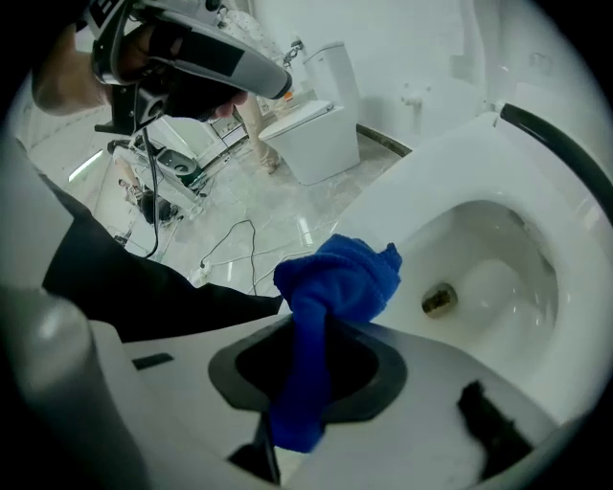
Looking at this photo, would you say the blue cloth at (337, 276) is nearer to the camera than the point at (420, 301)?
Yes.

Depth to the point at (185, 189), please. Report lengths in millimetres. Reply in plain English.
From where the picture was taken, the point at (185, 189) is about 1451 mm away.

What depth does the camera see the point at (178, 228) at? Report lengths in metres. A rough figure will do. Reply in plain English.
The camera is separated from the point at (178, 228) by 1.65 m.

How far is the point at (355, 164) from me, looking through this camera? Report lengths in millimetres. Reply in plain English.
The depth of the point at (355, 164) is 885 mm.

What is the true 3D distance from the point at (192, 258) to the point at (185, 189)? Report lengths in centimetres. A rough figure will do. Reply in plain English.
The segment joining the point at (192, 258) and the point at (185, 189) has a length of 106 cm.

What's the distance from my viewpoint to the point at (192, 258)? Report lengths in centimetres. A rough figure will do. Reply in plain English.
From the viewpoint of this photo, the point at (192, 258) is 107 cm away.

